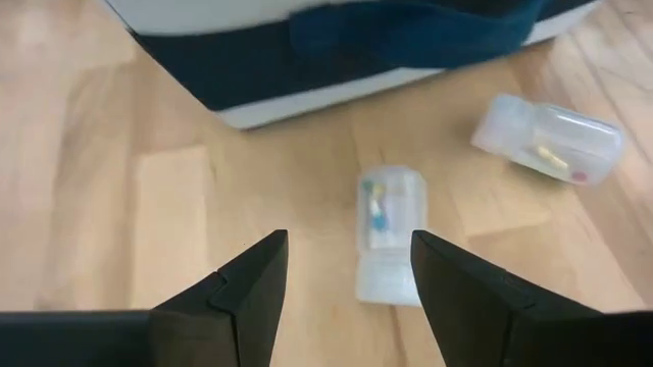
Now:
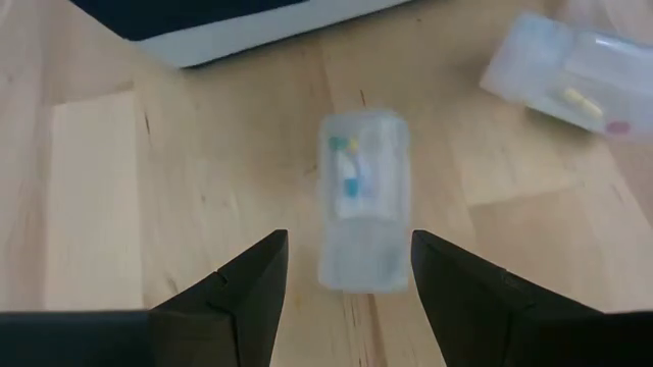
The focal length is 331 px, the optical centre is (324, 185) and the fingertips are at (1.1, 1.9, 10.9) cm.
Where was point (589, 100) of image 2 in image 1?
[556, 156]
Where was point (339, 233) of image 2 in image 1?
[371, 260]
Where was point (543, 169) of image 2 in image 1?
[525, 208]
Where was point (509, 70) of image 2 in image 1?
[493, 134]
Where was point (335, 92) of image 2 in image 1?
[360, 147]
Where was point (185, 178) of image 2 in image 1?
[244, 213]
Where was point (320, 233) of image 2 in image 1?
[357, 260]
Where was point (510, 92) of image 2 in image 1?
[495, 149]
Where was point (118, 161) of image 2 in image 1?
[191, 200]
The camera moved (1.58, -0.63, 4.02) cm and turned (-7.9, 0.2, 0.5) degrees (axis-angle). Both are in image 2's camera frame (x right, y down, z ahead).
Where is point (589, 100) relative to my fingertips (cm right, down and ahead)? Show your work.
Match in image 1: (556, 156)
Lens distortion: small
With the camera's turn undone = (556, 156) rotated by (7.9, -0.2, -0.5) degrees = (559, 107)
Parallax in x = 559 - 589 = -30 px
Pixels from centre = 559 - 324 = 235 px
Depth = (focal length · move right - pixels from centre · move ahead) / parallax = (331 · 1.58 - 235 · 4.02) / (-30) = (522.98 - 944.7) / (-30) = -421.72 / (-30) = 14.1 cm
Right of the camera ≈ 11.5 cm
Down from the camera ≈ -3.7 cm
Offset = (right, down, depth) - fingertips = (11.5, -3.7, 14.1) - (1.1, 1.9, 10.9) = (10.4, -5.6, 3.2) cm
Is that point where the fingertips would close? no
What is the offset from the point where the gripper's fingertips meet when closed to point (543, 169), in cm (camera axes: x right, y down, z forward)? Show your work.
Match in image 1: (525, 208)
Lens distortion: small
With the camera's turn undone = (525, 208) rotated by (7.9, -0.2, -0.5) degrees = (523, 161)
Parallax in x = 523 - 543 = -20 px
Pixels from centre = 523 - 324 = 199 px
Depth = (focal length · move right - pixels from centre · move ahead) / parallax = (331 · 1.58 - 199 · 4.02) / (-20) = (522.98 - 799.98) / (-20) = -277 / (-20) = 13.8 cm
Right of the camera = (x - centre x) · depth / focal length = (543 - 324) · 13.8 / 331 = 9.1 cm
Down from the camera = (y - centre y) · depth / focal length = (169 - 185) · 13.8 / 331 = -0.7 cm
Offset = (right, down, depth) - fingertips = (9.1, -0.7, 13.8) - (1.1, 1.9, 10.9) = (8.0, -2.6, 2.9) cm
Is that point where the fingertips would close? no
